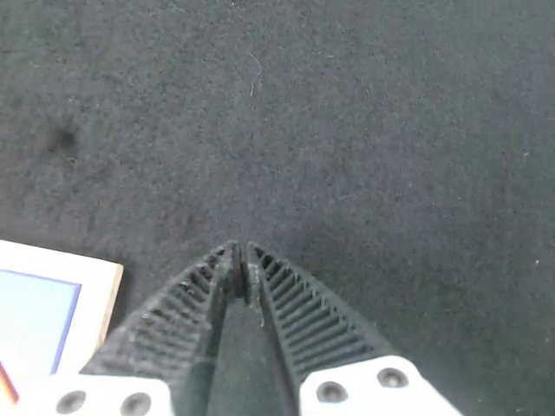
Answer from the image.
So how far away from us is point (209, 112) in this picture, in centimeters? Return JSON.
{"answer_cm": 17.1}
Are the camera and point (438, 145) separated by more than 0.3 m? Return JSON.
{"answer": false}
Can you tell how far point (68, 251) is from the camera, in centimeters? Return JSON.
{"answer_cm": 15.3}
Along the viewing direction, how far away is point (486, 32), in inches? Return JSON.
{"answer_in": 7.6}
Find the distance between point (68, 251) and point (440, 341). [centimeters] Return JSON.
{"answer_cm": 15.0}
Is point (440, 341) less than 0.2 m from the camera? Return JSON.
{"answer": true}
